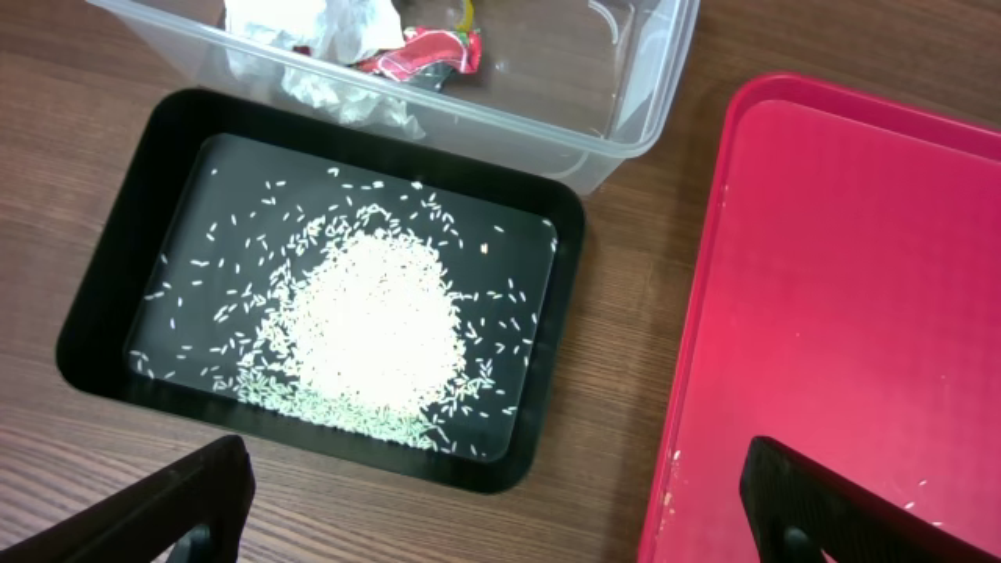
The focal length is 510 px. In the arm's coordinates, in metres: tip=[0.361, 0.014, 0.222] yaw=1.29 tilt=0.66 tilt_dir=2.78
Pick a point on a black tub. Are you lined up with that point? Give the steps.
Black tub: at (96, 297)
Going straight down, the gripper lands at: (476, 407)
Gap right in the image ≈ -0.227 m
Gap up in the image ≈ 0.062 m
Image right, in the arm's axes = (cos(yaw), sin(yaw)) = (cos(1.29), sin(1.29)) = (0.277, 0.961)
Image up, in the arm's axes = (-sin(yaw), cos(yaw)) = (-0.961, 0.277)
Move = gap right × image right + gap up × image up = -0.227 × (0.277, 0.961) + 0.062 × (-0.961, 0.277) = (-0.122, -0.201) m
Goal = tip + move = (0.361, 0.014) + (-0.122, -0.201) = (0.239, -0.187) m
Length of the move = √((-0.122)² + (-0.201)²) = 0.235 m
Lined up (within 0.02 m)? 0.235 ≥ 0.02, so no
